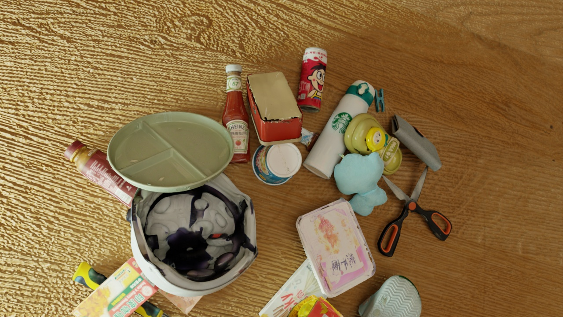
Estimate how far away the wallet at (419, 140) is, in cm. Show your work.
Edges: (391, 120), (441, 165)
True size across the line of sight ≈ 15.0 cm
Size in pixels = √((441 - 391)² + (165 - 120)²) = 67 px
Focal length ≈ 400 px
Depth = focal length · true size / size in pixels = 400 · 15.0 / 67 = 89.6 cm
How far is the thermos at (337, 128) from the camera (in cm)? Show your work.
Edges: (368, 82), (314, 174)
True size across the line of sight ≈ 23.0 cm
Size in pixels = √((368 - 314)² + (174 - 82)²) = 107 px
Depth = focal length · true size / size in pixels = 400 · 23.0 / 107 = 86.0 cm
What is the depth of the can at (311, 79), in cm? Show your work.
Edges: (317, 47), (307, 112)
True size across the line of sight ≈ 14.3 cm
Size in pixels = √((317 - 307)² + (112 - 47)²) = 66 px
Depth = focal length · true size / size in pixels = 400 · 14.3 / 66 = 86.7 cm
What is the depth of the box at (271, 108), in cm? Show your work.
Edges: (274, 72), (274, 144)
True size across the line of sight ≈ 14.4 cm
Size in pixels = 144 - 72 = 72 px
Depth = focal length · true size / size in pixels = 400 · 14.4 / 72 = 80.0 cm
